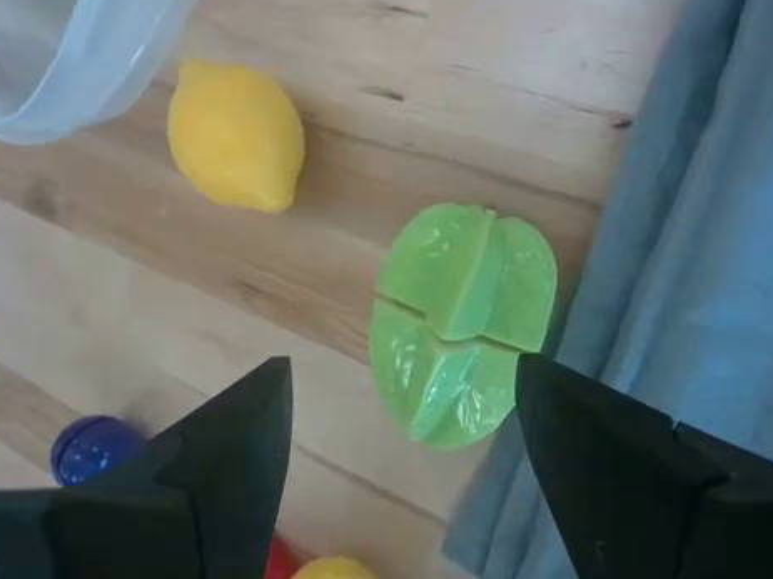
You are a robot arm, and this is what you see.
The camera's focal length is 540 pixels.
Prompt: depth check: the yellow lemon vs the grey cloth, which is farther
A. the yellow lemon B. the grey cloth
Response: A. the yellow lemon

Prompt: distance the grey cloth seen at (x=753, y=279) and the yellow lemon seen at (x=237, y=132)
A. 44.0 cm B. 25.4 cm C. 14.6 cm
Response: C. 14.6 cm

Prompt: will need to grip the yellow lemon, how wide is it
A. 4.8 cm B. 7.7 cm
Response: A. 4.8 cm

